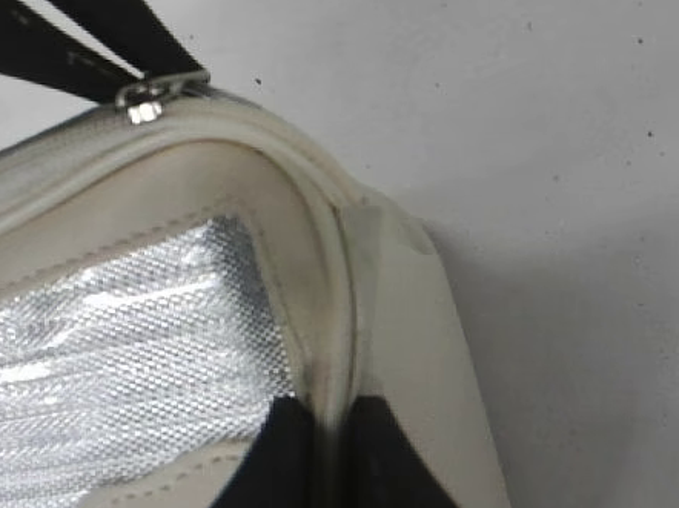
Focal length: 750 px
Is it a move to the right to line the TCP up with the bag seen at (82, 319)? (yes/no)
=> No.
What vertical offset, in the gripper frame, lies between the bag seen at (82, 319) and the gripper's approach axis?
=> 0.005 metres up.
Let me know the depth of the bag seen at (82, 319).
=> 0.155 metres.
